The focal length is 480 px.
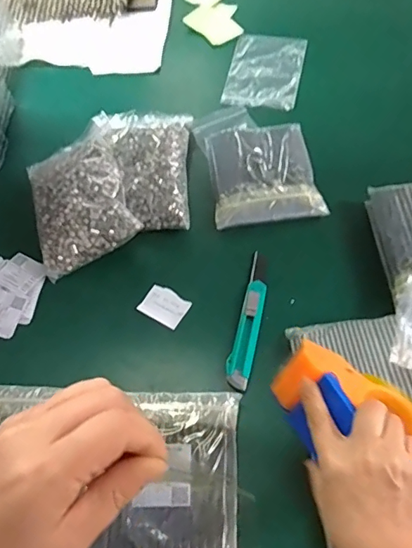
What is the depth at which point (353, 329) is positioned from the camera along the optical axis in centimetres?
55.5

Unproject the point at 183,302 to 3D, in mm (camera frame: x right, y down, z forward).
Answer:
(-29, 39, 630)

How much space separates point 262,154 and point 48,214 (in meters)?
0.319

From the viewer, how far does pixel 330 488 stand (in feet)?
1.041

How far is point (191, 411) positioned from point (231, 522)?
0.123 metres

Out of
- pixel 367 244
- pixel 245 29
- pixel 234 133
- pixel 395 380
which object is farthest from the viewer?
pixel 245 29

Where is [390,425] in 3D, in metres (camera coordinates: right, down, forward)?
(0.134, 0.110, 0.332)

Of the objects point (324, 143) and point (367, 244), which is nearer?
point (367, 244)

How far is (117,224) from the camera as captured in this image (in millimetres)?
642

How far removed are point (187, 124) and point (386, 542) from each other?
26.09 inches

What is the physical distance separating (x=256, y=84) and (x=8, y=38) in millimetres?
474

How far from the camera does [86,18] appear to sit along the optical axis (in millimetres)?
994

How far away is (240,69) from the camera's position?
35.03 inches

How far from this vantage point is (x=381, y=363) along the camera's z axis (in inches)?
20.59

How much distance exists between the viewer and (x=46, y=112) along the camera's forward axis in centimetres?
89.5

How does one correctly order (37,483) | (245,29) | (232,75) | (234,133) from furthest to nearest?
1. (245,29)
2. (232,75)
3. (234,133)
4. (37,483)

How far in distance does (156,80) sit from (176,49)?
7.9 cm

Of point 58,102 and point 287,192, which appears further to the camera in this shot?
point 58,102

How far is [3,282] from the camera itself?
2.149 feet

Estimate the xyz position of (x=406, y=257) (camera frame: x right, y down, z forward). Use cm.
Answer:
(24.5, -1.8, 58.5)

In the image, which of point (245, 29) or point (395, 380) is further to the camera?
point (245, 29)

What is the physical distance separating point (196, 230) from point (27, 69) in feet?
1.621

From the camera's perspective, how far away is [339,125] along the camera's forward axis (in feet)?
2.800
